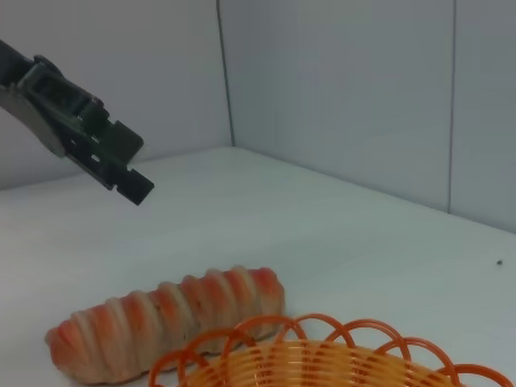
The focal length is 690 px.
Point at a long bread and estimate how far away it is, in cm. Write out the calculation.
Position in the image: (163, 323)
Edges: (54, 365), (278, 280)
Span in the image = √((278 − 54)² + (365 − 280)²) = 240 px
Real span ≈ 14.2 cm
Distance from the camera = focal length × real span ÷ span in the image = 690 × 14.2 ÷ 240 = 40.8 cm
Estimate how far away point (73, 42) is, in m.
0.83
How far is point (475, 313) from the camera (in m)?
0.46
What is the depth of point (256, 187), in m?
0.78
